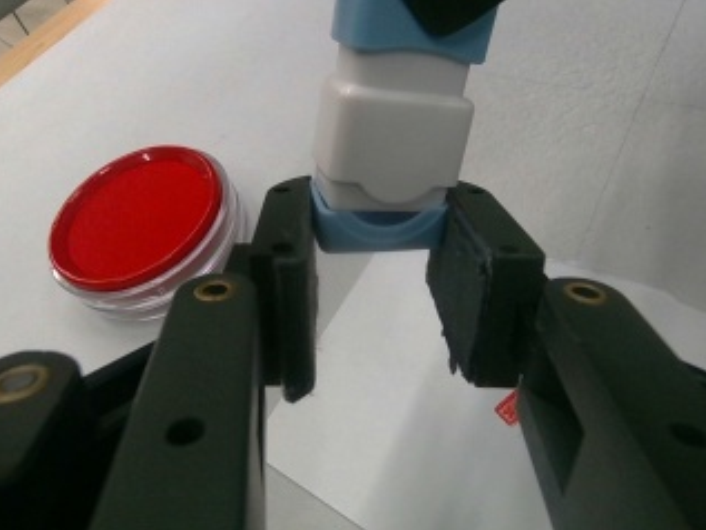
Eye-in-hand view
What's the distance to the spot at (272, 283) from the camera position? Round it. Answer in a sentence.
The spot at (272, 283) lies at roughly 8 centimetres from the camera.

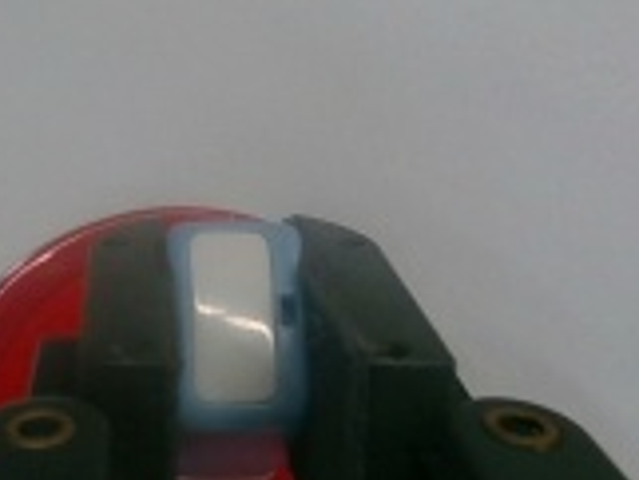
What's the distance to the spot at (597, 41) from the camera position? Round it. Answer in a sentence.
The spot at (597, 41) lies at roughly 22 centimetres from the camera.

